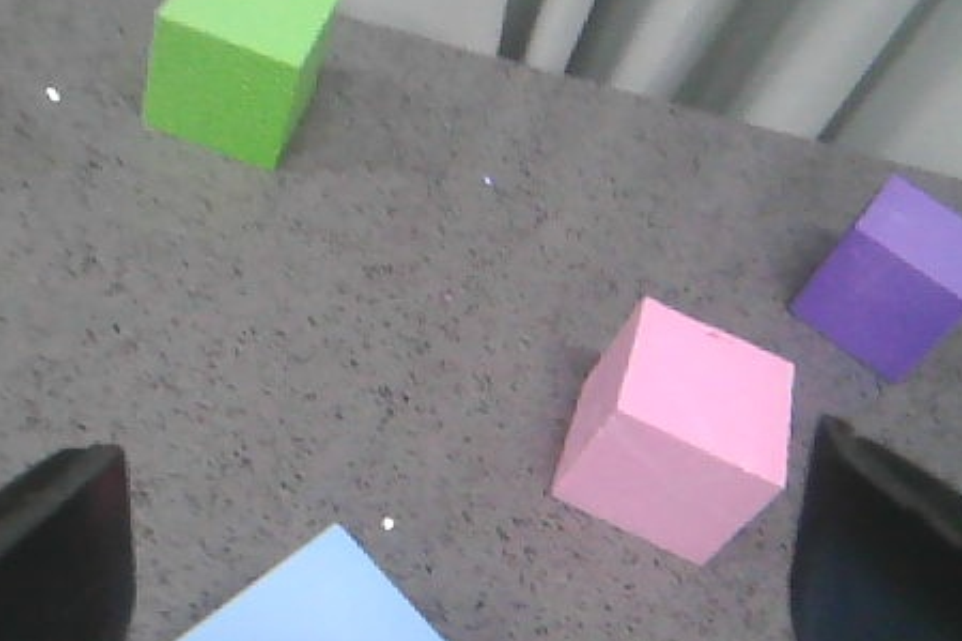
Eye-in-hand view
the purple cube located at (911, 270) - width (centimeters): 5.8
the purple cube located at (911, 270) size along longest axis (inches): 3.2
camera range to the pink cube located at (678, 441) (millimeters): 350
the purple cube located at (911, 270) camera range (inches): 18.1
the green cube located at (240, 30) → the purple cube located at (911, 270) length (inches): 12.0
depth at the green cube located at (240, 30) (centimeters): 42.4
